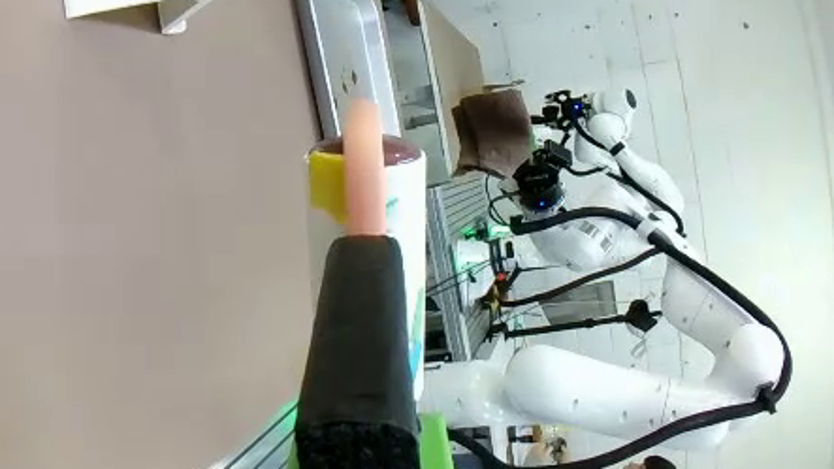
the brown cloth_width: 4.5 inches
